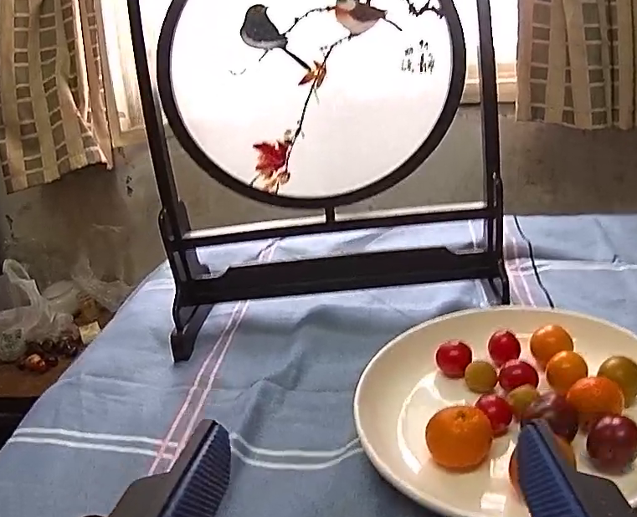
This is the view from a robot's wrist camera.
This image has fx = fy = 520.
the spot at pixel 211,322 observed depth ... 58.2 centimeters
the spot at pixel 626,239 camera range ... 62.8 centimeters
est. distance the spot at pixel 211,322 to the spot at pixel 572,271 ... 43.3 centimeters
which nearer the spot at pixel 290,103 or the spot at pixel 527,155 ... The spot at pixel 290,103
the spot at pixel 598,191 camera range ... 112.3 centimeters
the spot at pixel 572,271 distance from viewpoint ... 56.6 centimeters
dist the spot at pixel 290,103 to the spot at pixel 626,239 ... 49.3 centimeters
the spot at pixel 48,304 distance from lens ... 114.9 centimeters
